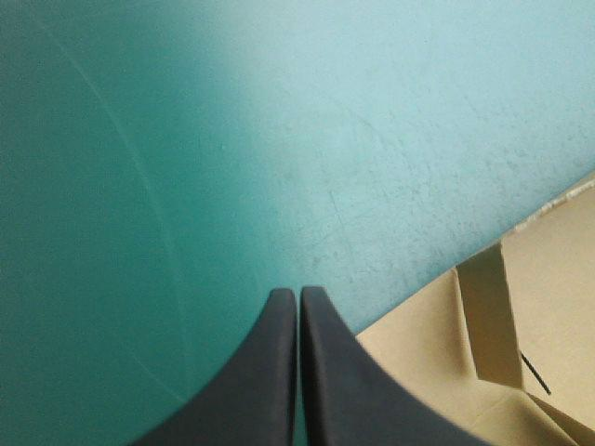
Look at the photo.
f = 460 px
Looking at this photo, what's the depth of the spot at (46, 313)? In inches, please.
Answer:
15.1 inches
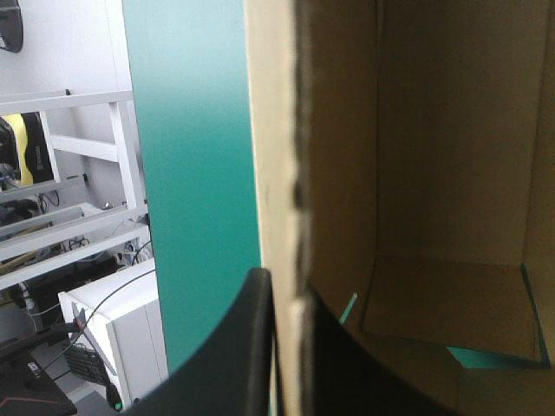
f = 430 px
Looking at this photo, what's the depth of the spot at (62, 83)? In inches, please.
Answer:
120.5 inches
